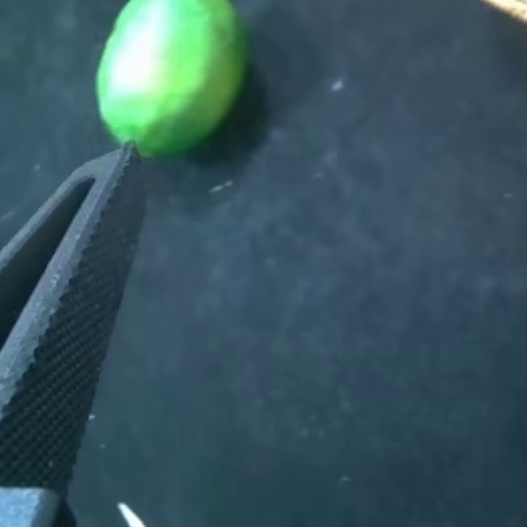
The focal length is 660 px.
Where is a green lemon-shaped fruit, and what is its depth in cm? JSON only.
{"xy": [172, 63], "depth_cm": 27.7}
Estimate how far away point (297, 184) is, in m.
0.30
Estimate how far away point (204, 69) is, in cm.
28.2
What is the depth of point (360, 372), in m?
0.26
